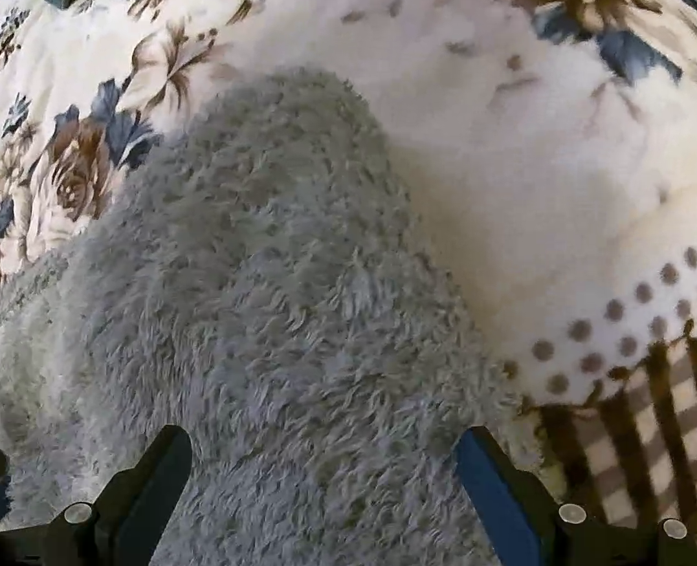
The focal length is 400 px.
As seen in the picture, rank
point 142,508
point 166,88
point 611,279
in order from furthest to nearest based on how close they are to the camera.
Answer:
point 166,88, point 611,279, point 142,508

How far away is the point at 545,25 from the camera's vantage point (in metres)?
0.20

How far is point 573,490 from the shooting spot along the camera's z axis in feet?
0.55

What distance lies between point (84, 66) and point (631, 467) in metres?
0.58

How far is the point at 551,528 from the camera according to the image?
63 millimetres

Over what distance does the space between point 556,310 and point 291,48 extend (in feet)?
0.77

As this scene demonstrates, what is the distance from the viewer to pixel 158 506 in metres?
0.08

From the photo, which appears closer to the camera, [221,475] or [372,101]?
[221,475]

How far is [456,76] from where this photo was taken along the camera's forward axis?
0.21m

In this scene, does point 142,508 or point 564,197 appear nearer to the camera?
point 142,508

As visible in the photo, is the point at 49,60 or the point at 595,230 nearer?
the point at 595,230

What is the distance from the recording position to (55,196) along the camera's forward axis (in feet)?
0.98

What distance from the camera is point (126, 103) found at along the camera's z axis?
0.936 feet

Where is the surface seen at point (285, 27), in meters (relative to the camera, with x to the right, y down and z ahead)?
(-0.042, -0.190, 0.248)

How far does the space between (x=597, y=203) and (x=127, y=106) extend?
357mm

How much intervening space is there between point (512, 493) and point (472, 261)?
138 millimetres

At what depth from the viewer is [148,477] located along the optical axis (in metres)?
0.08

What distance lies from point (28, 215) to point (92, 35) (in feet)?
0.73

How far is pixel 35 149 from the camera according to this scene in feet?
1.07

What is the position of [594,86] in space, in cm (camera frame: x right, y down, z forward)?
(15.1, -12.4, 18.9)

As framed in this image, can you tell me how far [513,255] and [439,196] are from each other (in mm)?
49

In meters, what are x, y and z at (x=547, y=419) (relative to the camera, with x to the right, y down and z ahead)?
(0.103, 0.067, 0.178)

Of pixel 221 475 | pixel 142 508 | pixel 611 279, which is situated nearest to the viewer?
pixel 142 508
